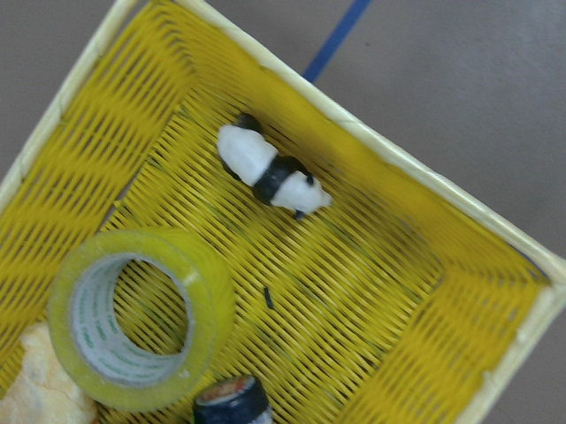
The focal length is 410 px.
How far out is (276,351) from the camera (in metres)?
0.296

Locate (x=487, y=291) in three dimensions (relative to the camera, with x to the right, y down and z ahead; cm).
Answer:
(11.7, 4.7, 23.4)

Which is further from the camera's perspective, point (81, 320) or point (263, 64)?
point (81, 320)

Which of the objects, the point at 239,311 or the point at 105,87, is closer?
the point at 105,87

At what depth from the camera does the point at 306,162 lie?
291 millimetres

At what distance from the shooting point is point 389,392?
25.6cm

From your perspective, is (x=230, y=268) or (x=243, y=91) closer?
(x=243, y=91)

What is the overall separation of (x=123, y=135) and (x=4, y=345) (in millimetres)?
181

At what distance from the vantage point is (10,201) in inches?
9.54

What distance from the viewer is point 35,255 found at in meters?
0.280

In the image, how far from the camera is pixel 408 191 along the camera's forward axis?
22.9 centimetres

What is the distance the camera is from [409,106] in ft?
0.963

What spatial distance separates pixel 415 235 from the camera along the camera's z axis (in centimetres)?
28.1

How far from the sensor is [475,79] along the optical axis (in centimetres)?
28.8

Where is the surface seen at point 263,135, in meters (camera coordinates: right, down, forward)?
(-0.015, -0.054, 0.293)

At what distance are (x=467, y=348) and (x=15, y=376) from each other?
1.048 ft

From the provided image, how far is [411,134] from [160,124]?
7.29 inches

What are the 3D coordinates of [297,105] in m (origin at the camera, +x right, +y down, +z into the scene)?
(0.008, -0.058, 0.226)

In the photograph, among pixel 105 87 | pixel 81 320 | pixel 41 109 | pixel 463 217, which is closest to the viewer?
pixel 463 217

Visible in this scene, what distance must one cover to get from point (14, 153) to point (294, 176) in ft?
0.780

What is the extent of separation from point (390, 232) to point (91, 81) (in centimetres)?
21.4

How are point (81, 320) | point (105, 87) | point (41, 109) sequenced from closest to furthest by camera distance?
point (105, 87) → point (81, 320) → point (41, 109)

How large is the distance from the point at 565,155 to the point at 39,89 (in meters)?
0.400
